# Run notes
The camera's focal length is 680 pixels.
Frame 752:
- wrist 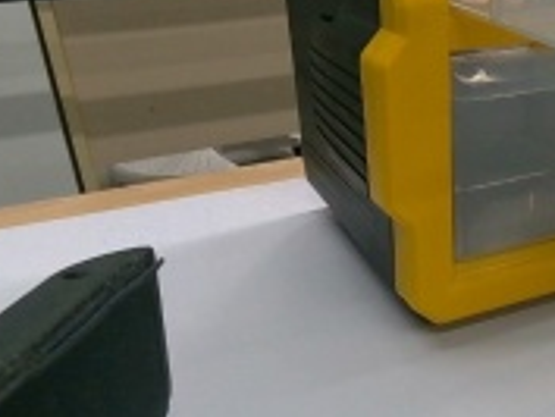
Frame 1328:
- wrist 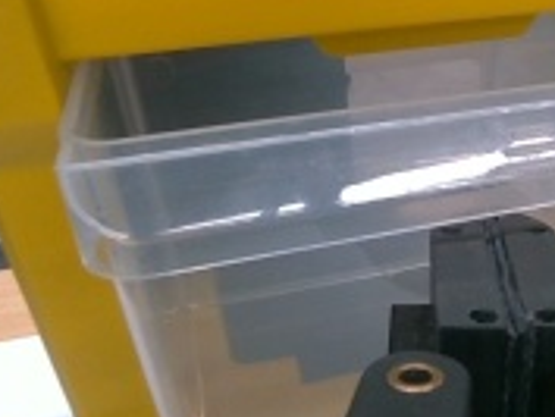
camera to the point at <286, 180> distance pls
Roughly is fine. 8 centimeters
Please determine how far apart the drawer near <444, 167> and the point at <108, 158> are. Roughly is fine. 4 centimeters
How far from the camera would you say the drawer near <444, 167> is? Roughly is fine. 8 centimeters
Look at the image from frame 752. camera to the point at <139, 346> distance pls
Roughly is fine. 9 centimeters
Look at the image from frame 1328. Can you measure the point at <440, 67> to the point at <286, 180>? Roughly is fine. 6 centimeters
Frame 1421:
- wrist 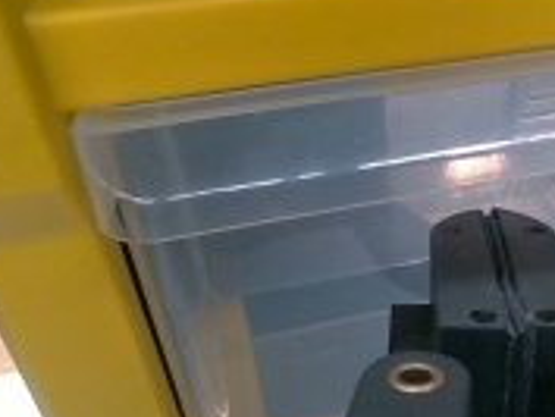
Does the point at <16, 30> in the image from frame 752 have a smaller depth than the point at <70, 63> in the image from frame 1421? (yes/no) no
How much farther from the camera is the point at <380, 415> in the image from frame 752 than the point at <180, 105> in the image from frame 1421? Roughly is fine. 13 centimeters
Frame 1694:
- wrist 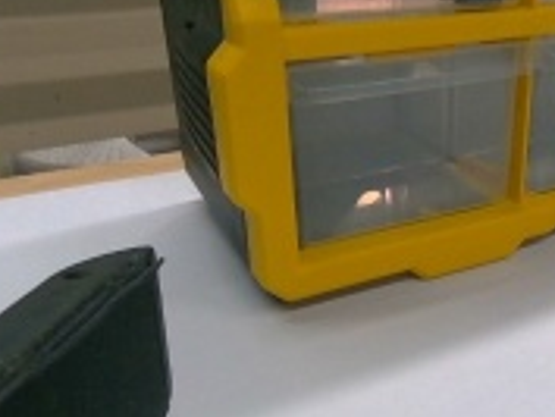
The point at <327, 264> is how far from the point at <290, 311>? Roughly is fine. 3 centimeters
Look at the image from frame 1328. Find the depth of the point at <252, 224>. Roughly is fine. 8 centimeters
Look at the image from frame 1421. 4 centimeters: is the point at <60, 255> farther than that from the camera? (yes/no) yes
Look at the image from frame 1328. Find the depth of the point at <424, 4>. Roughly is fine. 11 centimeters
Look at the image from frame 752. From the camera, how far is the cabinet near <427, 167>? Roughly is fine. 22 centimeters
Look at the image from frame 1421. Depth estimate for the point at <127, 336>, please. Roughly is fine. 10 centimeters
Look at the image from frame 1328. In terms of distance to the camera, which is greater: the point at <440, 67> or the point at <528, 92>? the point at <440, 67>
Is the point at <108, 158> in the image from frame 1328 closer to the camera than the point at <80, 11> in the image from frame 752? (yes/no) yes
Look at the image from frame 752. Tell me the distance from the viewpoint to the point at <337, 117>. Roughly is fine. 29 centimeters
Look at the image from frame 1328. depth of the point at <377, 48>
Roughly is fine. 11 centimeters
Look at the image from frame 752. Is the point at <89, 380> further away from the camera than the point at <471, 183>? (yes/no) no
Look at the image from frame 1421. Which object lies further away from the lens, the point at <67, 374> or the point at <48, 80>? the point at <67, 374>
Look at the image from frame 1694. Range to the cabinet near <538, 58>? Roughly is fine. 29 centimeters
